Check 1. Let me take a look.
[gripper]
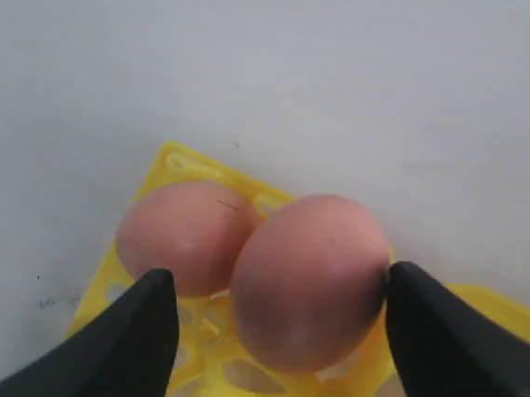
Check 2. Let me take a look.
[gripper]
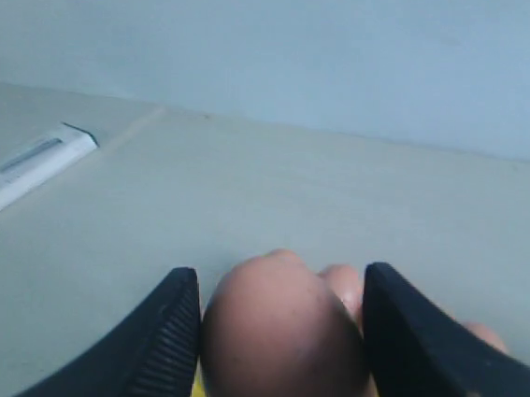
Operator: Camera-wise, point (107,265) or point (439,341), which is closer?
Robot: point (439,341)
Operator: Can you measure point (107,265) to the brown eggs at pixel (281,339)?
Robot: 437 mm
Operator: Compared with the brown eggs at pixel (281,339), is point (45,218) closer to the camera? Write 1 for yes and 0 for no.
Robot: 0
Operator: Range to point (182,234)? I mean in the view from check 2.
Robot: 513 mm
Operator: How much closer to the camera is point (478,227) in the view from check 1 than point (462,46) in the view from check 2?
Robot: 272 mm
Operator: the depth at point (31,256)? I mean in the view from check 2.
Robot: 558 mm
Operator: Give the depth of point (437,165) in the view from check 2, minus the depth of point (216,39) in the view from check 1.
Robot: 232 mm
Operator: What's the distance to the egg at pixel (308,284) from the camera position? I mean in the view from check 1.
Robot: 116 mm
